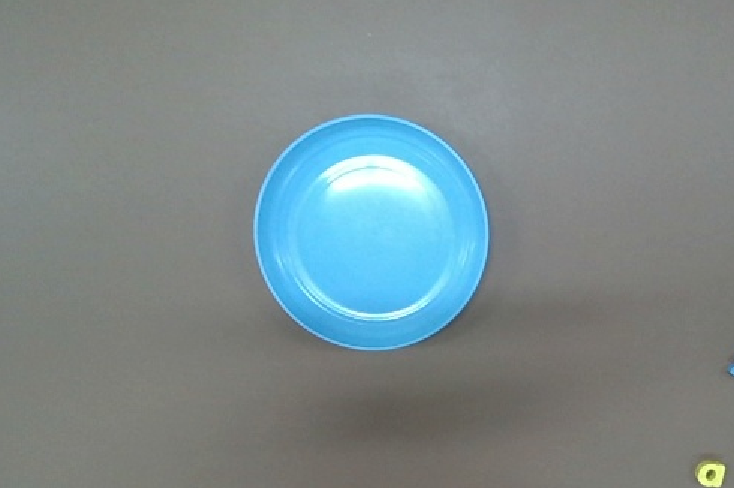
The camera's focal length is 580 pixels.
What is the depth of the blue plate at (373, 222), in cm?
48.8
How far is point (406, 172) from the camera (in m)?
0.49
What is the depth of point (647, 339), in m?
0.54
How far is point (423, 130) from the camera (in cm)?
46.4
